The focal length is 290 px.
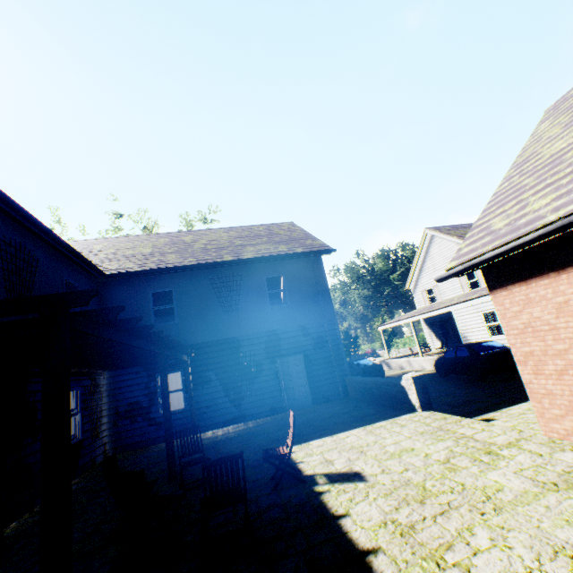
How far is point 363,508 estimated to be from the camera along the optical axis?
388 centimetres

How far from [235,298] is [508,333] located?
10062 mm

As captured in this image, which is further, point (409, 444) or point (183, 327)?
point (183, 327)

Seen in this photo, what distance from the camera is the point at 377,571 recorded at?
2.78m

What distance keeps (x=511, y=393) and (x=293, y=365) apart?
25.9ft

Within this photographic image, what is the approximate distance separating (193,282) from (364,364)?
41.1ft

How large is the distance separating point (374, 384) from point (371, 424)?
2.85 meters

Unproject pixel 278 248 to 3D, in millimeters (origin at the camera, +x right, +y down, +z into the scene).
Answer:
(-390, -1950, 14680)

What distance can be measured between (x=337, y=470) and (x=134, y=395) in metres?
9.13

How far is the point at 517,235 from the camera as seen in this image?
471 cm

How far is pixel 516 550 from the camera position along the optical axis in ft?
8.85

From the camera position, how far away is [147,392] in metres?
11.3

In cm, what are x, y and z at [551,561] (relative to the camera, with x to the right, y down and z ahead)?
(231, 240, 250)

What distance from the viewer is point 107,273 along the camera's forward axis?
12039 millimetres

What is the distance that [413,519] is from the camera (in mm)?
3447

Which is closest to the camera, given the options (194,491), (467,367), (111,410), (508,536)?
(508,536)

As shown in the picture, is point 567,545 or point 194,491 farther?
point 194,491

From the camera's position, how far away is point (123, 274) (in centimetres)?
1196

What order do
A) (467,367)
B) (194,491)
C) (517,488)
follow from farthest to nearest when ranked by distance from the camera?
1. (467,367)
2. (194,491)
3. (517,488)

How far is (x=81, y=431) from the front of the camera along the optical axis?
897 centimetres

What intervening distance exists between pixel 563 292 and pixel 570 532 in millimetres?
3190

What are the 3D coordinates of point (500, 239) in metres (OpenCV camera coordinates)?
(3.82, -0.84, 5.10)
